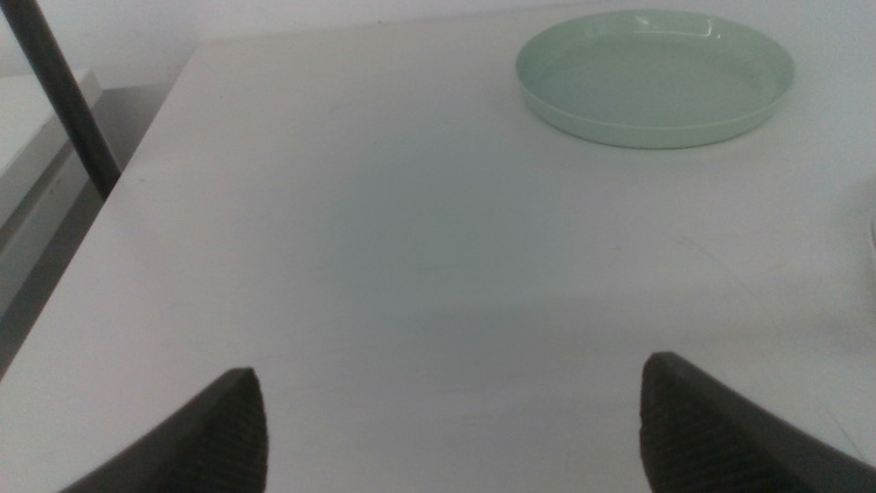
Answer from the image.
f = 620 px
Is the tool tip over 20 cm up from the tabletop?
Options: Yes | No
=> No
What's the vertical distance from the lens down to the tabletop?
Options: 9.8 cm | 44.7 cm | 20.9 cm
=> 20.9 cm
